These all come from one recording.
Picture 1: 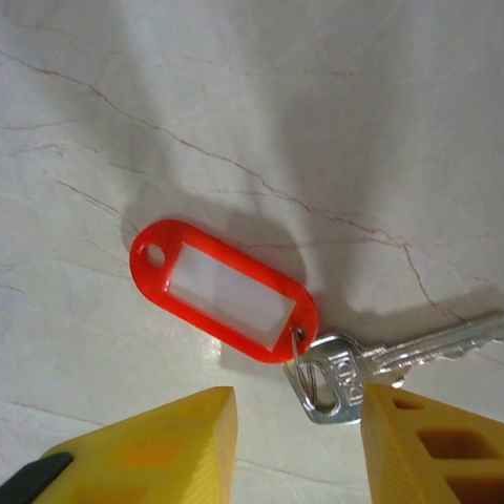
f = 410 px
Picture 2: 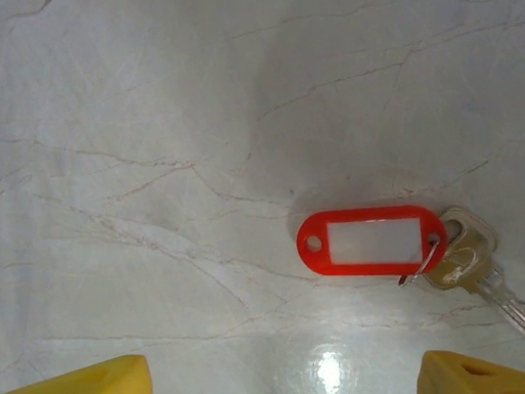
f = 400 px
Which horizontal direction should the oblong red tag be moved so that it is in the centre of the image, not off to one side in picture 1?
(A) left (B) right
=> B
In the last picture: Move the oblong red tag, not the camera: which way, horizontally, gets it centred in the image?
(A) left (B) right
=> A
